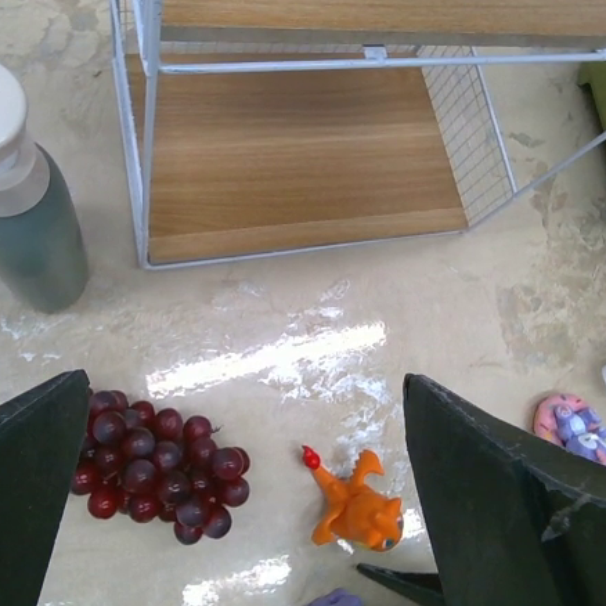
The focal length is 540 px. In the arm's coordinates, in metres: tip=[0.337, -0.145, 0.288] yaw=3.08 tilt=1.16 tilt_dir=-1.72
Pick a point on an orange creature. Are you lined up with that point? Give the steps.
Orange creature: pixel (361, 515)
Spot straight below the gripper: (183, 432)
Gap right in the image ~ 0.122 m
Gap up in the image ~ -0.055 m
Image right, in the arm's axes = (cos(yaw), sin(yaw)) = (cos(3.08), sin(3.08)) = (-0.998, 0.062)
Image up, in the arm's axes = (-sin(yaw), cos(yaw)) = (-0.062, -0.998)
Move = gap right * image right + gap up * image up = 0.122 * (-0.998, 0.062) + (-0.055) * (-0.062, -0.998) = (-0.118, 0.062) m
New position = tip + move = (0.337, -0.145) + (-0.118, 0.062) = (0.219, -0.083) m
Length of the move = sqrt((-0.118)**2 + 0.062**2) = 0.133 m
Lined up (within 0.02 m)? 0.133 >= 0.02, so no
